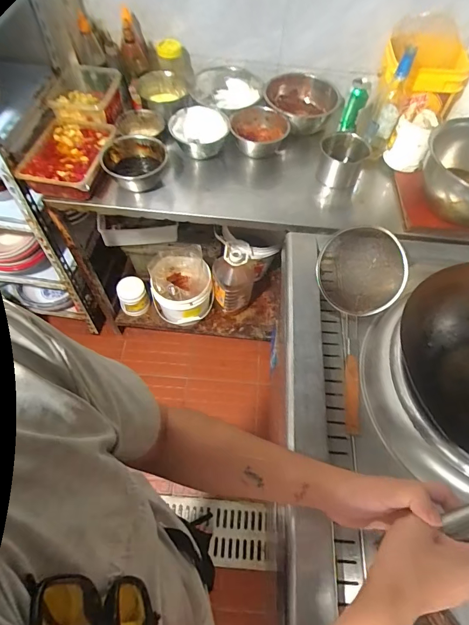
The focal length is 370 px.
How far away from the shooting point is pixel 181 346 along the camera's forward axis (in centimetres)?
175.7

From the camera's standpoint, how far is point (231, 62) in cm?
128.3

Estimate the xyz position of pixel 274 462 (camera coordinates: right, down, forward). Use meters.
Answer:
(0.047, 0.178, 0.438)

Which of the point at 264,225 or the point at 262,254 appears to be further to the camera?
the point at 262,254

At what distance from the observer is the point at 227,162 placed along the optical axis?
1.14m

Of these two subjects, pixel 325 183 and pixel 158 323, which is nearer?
pixel 325 183

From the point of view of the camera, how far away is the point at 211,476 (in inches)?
18.04

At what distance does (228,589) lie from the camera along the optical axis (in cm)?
127.4

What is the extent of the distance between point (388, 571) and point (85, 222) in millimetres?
1483

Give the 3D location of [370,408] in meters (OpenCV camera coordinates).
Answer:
(0.290, 0.205, 0.785)

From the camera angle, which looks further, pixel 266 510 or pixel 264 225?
pixel 266 510

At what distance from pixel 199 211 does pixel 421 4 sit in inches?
32.62

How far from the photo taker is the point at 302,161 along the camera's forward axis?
3.950ft

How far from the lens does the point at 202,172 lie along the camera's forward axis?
3.645 feet

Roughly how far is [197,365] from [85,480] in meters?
1.43

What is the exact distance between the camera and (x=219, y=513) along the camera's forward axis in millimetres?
1385

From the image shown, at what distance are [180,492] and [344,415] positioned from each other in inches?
35.86

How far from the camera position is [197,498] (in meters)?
1.40

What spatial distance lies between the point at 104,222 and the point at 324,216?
914mm

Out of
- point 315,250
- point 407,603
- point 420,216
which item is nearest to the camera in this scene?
point 407,603

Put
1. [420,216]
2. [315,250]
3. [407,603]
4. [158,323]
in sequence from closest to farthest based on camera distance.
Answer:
[407,603] → [315,250] → [420,216] → [158,323]

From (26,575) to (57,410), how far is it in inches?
3.88

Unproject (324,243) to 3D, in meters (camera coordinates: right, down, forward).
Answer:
(0.233, -0.177, 0.950)
